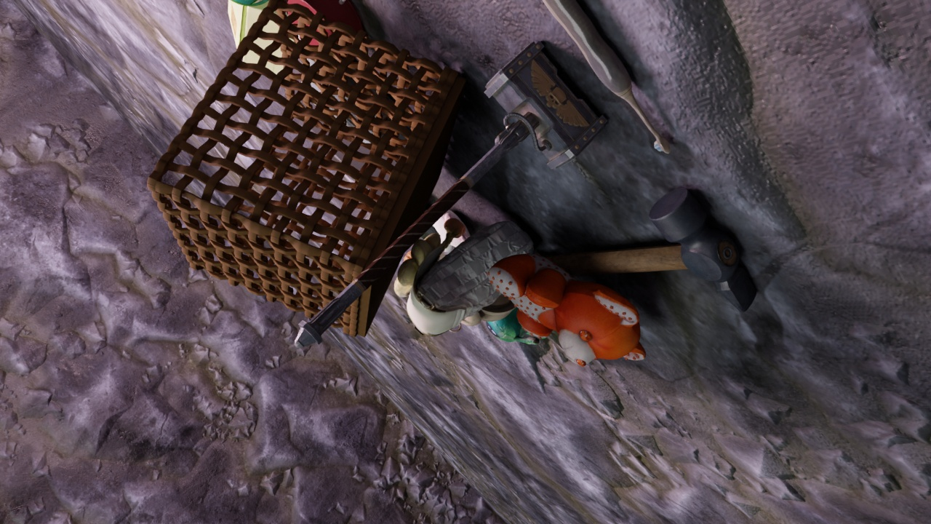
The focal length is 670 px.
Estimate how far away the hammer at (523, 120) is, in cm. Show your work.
Edge pixels: (294, 342), (577, 96)
Physical size parallel to the image plane ≈ 30.5 cm
Size in the image = √((577 − 294)² + (342 − 96)²) = 375 px
Depth = focal length × physical size ÷ size in the image = 670 × 30.5 ÷ 375 = 54.5 cm
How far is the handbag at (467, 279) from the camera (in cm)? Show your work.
Edge pixels: (405, 307), (532, 243)
Physical size parallel to the image plane ≈ 18.1 cm
Size in the image = √((532 − 405)² + (307 − 243)²) = 142 px
Depth = focal length × physical size ÷ size in the image = 670 × 18.1 ÷ 142 = 85.4 cm
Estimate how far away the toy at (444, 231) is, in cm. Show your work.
Edge pixels: (441, 216), (459, 244)
Physical size parallel to the image plane ≈ 4.8 cm
Size in the image = √((459 − 441)² + (244 − 216)²) = 33 px
Depth = focal length × physical size ÷ size in the image = 670 × 4.8 ÷ 33 = 97.5 cm
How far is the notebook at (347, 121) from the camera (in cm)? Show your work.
Edge pixels: (343, 59), (343, 183)
Physical size parallel to the image plane ≈ 18.8 cm
Size in the image = 183 − 59 = 124 px
Depth = focal length × physical size ÷ size in the image = 670 × 18.8 ÷ 124 = 101.6 cm
